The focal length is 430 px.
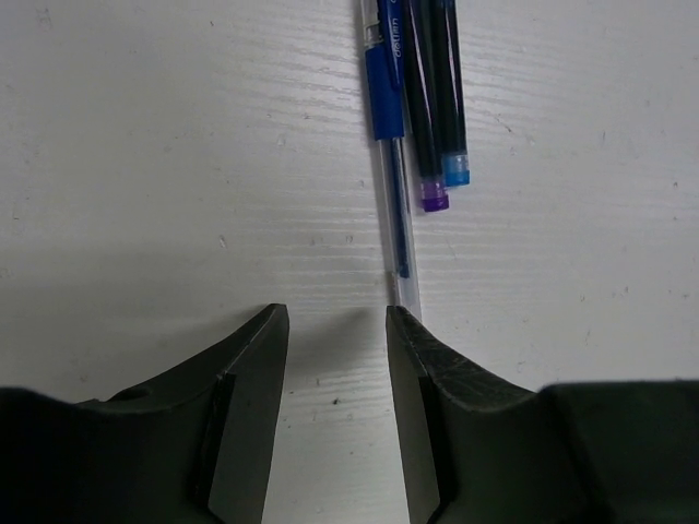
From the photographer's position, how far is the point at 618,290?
0.613 feet

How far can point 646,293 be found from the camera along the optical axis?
0.626 ft

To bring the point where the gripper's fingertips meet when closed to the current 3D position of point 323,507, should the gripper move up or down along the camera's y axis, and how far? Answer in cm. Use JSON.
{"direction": "down", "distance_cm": 7.8}

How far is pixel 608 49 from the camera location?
16.6 cm

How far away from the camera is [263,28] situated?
135 millimetres

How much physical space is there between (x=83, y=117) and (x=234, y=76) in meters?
0.046

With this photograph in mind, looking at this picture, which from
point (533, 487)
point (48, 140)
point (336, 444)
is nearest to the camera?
point (533, 487)

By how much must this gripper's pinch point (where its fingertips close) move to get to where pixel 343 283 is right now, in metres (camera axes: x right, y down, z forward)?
(0.003, -0.011, 0.005)

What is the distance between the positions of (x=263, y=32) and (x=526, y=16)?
9.7 cm

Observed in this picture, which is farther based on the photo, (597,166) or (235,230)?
(597,166)

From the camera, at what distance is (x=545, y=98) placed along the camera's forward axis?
0.535ft

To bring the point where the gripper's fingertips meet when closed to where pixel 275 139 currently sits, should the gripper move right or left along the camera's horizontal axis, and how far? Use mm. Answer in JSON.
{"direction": "left", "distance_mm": 20}

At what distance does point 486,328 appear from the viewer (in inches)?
6.81

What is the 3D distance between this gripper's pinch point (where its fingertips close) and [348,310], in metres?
0.009

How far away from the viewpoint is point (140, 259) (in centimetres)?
13.7

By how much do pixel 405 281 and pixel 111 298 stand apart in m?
0.099

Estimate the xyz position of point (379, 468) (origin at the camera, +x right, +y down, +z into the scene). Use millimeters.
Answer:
(11, 81, 171)

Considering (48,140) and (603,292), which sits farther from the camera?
(603,292)

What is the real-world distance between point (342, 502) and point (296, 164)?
0.132 metres

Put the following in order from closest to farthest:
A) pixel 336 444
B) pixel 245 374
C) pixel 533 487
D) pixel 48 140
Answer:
pixel 533 487 < pixel 245 374 < pixel 48 140 < pixel 336 444

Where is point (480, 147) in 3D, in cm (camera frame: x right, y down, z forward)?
(4.8, -4.5, 16.0)

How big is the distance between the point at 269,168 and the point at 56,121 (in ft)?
0.207

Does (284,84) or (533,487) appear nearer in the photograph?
(533,487)

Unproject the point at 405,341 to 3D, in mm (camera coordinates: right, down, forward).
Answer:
(13, 18, 106)

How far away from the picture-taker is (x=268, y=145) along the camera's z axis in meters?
0.141

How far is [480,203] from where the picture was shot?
0.163 metres

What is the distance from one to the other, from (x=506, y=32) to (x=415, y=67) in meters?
0.042
